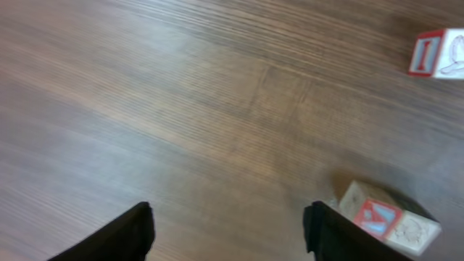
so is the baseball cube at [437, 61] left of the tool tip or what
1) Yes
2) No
2
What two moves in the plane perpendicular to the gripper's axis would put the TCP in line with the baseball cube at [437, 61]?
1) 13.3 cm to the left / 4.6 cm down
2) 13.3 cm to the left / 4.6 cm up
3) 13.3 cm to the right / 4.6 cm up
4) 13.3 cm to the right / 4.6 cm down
3
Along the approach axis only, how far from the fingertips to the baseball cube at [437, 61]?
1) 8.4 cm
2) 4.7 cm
1
